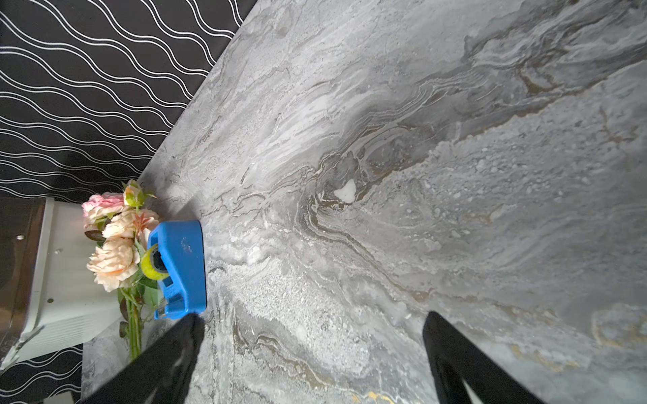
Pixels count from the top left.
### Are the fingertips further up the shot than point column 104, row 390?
Yes.

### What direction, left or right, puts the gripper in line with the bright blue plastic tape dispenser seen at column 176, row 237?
Left.

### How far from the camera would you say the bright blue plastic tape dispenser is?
29.8 cm.

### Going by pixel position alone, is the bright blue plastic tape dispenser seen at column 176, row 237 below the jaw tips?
No.

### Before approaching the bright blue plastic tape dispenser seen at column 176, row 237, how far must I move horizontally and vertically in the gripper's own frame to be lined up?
Left 18.3 cm and down 8.9 cm.

